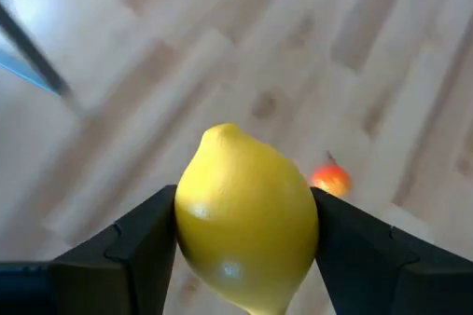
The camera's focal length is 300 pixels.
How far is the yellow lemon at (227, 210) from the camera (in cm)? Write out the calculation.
Real size ≈ 4.4 cm
Endpoints: (178, 183), (313, 258)
Size in the image = √((313 − 178)² + (258 − 183)²) = 154 px
Distance = focal length × real size / size in the image = 300 × 4.4 / 154 = 8.6 cm
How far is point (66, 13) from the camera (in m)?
0.362
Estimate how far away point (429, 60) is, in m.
0.365
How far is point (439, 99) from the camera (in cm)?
34.7
